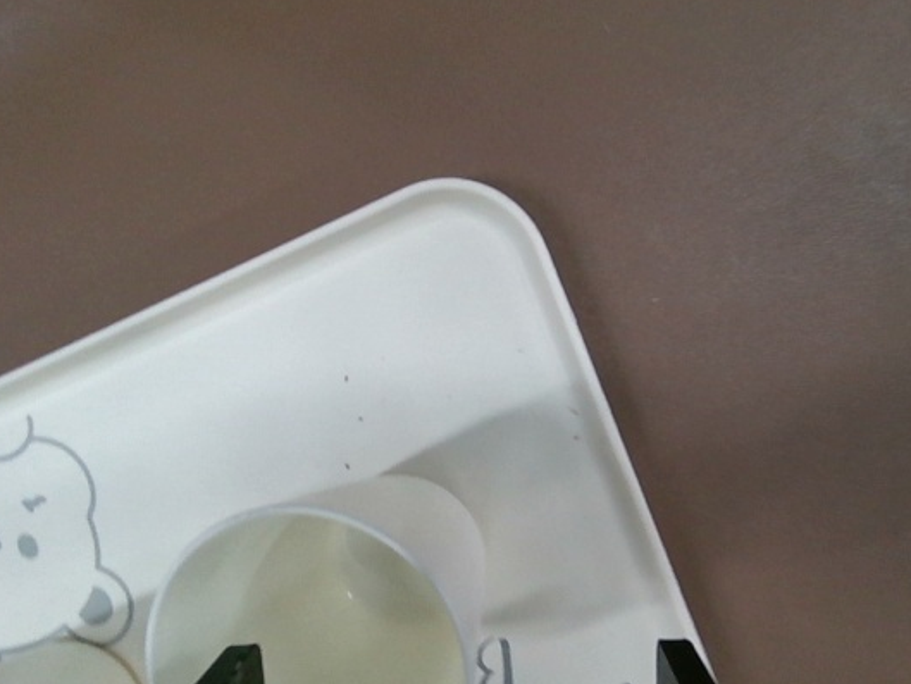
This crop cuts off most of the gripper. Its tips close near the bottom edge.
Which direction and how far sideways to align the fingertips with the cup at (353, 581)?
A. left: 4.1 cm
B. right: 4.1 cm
A.
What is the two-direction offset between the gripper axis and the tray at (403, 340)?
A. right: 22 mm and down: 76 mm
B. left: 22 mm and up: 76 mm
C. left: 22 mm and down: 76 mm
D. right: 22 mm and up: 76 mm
B.
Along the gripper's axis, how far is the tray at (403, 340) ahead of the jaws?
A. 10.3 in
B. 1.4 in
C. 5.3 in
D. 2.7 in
D.
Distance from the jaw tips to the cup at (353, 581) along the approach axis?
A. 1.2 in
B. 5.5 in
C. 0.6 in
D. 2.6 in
D.
